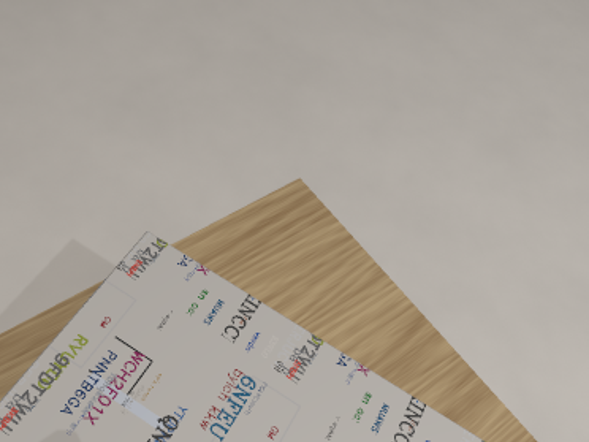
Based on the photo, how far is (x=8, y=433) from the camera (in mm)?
248

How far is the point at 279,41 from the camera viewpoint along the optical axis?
522mm

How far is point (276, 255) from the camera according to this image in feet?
1.335

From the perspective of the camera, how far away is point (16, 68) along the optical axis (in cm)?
43.9

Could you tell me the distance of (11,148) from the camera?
40.1 centimetres

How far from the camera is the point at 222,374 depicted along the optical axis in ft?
0.942

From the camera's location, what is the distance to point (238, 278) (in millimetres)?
391

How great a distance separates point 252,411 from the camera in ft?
0.923

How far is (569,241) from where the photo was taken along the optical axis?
0.478 metres
